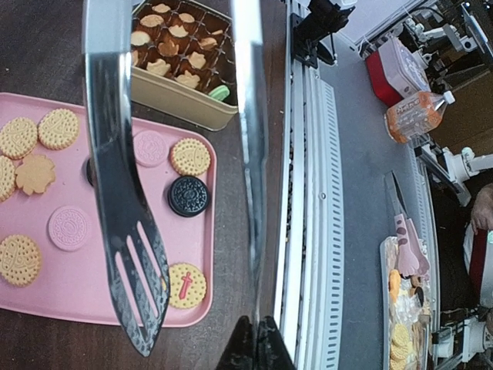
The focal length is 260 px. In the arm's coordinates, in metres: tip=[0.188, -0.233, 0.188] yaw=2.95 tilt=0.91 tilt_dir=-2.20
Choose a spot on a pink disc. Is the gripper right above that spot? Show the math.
Pink disc: pixel (69, 227)
Going straight down, the gripper lands at: (171, 301)
Offset right in the image ≈ -0.111 m
Offset up in the image ≈ 0.059 m
Image right, in the arm's axes = (cos(yaw), sin(yaw)) = (cos(2.95), sin(2.95)) = (-0.982, 0.190)
Image up, in the arm's axes = (-sin(yaw), cos(yaw)) = (-0.190, -0.982)
Move = offset right · image right + offset up · image up = -0.111 · (-0.982, 0.190) + 0.059 · (-0.190, -0.982) = (0.098, -0.079) m
New position = tip + move = (0.188, -0.233) + (0.098, -0.079) = (0.286, -0.312) m
Distance to move = √(0.098² + (-0.079)²) = 0.126 m
Lined up (within 0.02 m)? 0.126 ≥ 0.02, so no
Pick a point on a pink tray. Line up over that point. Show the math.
Pink tray: pixel (69, 290)
Going straight down, the gripper lands at: (171, 301)
Offset right in the image ≈ -0.103 m
Offset up in the image ≈ -0.003 m
Image right, in the arm's axes = (cos(yaw), sin(yaw)) = (cos(2.95), sin(2.95)) = (-0.982, 0.190)
Image up, in the arm's axes = (-sin(yaw), cos(yaw)) = (-0.190, -0.982)
Move = offset right · image right + offset up · image up = -0.103 · (-0.982, 0.190) + (-0.003) · (-0.190, -0.982) = (0.102, -0.017) m
New position = tip + move = (0.188, -0.233) + (0.102, -0.017) = (0.290, -0.250) m
Distance to move = √(0.102² + (-0.017)²) = 0.103 m
Already lined up (within 0.02 m)? 0.103 ≥ 0.02, so no
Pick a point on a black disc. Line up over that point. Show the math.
Black disc: pixel (189, 196)
Going straight down, the gripper lands at: (171, 301)
Offset right in the image ≈ 0.009 m
Offset up in the image ≈ 0.113 m
Image right, in the arm's axes = (cos(yaw), sin(yaw)) = (cos(2.95), sin(2.95)) = (-0.982, 0.190)
Image up, in the arm's axes = (-sin(yaw), cos(yaw)) = (-0.190, -0.982)
Move = offset right · image right + offset up · image up = 0.009 · (-0.982, 0.190) + 0.113 · (-0.190, -0.982) = (-0.030, -0.109) m
New position = tip + move = (0.188, -0.233) + (-0.030, -0.109) = (0.158, -0.342) m
Distance to move = √((-0.030)² + (-0.109)²) = 0.113 m
Already lined up (within 0.02 m)? 0.113 ≥ 0.02, so no
